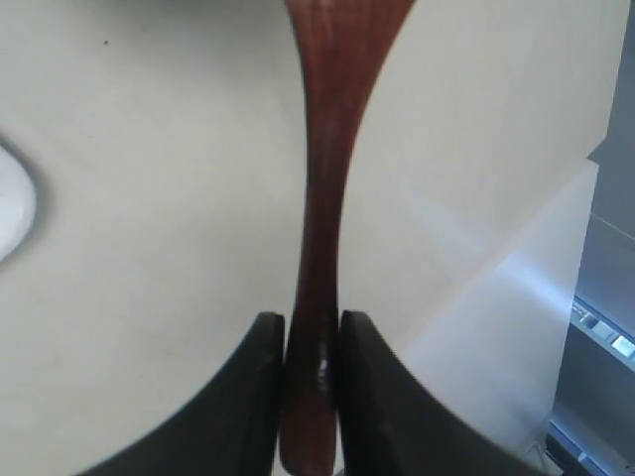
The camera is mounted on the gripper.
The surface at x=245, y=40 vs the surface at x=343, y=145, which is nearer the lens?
the surface at x=343, y=145
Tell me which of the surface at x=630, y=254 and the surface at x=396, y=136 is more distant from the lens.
the surface at x=630, y=254
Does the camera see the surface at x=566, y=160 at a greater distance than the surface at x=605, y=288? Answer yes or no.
no
